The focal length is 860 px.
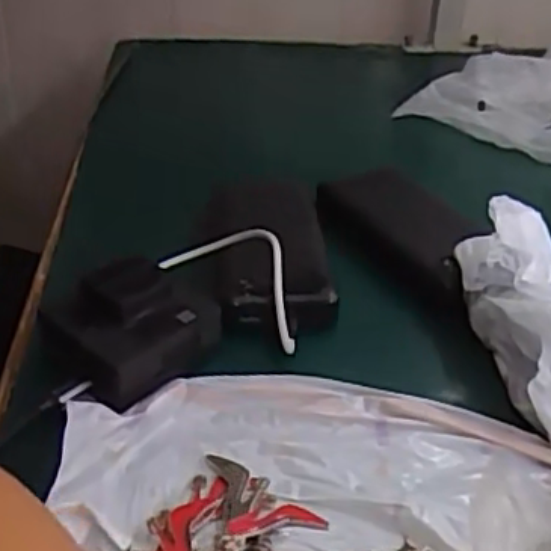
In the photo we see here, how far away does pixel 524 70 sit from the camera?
0.797m

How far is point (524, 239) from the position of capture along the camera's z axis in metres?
0.490

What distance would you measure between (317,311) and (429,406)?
0.308 feet

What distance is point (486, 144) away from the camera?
756 mm

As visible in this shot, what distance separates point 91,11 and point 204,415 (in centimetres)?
77.2

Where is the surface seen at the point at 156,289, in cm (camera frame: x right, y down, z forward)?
(-6.6, 0.7, 48.0)

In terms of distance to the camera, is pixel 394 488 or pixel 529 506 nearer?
pixel 529 506

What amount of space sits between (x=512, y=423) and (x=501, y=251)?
96mm

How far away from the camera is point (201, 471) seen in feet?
1.394

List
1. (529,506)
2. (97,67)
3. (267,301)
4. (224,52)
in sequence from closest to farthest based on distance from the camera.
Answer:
(529,506), (267,301), (224,52), (97,67)

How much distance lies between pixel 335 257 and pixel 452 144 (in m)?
0.265

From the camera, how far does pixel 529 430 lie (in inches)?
17.67

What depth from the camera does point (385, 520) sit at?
0.401 meters

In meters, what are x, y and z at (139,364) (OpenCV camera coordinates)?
(-0.071, 0.047, 0.456)

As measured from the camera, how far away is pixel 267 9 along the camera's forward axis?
95.7 cm

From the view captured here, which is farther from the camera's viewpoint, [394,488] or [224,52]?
[224,52]

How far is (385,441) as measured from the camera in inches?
17.38

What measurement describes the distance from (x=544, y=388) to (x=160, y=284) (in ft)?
0.693

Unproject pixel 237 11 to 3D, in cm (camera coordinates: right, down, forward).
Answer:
(-4.4, -30.8, 98.8)

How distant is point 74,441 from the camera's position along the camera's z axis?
40.3 cm

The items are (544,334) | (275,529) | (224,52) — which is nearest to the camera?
(275,529)

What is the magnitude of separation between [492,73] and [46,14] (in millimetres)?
602

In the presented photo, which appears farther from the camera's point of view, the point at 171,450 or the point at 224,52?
the point at 224,52
